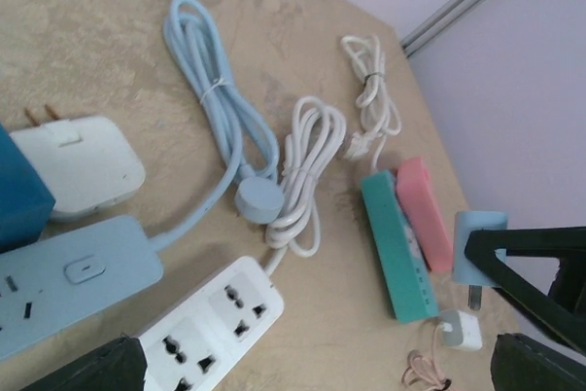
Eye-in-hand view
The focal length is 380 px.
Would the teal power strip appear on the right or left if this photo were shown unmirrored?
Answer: Right
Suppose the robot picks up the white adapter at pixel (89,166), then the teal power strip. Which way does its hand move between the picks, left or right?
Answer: Right
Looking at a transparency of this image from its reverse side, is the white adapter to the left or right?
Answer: Right
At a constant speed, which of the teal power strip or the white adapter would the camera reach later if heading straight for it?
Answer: The teal power strip
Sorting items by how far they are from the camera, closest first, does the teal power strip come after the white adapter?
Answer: Yes
